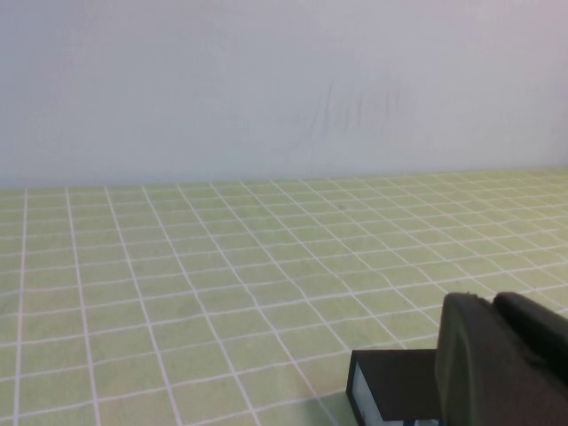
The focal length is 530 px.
Of the pale wall at (284,80) and point (306,361), the one nearer the lens is point (306,361).
Point (439,153) appears at a camera distance of 948mm.
Point (54,369) sits 387mm from the camera.
Between point (493,105) and point (183,54), the nearer to the camera turns out to be point (183,54).
Looking at point (329,196) and point (560,132), the one further back is point (560,132).
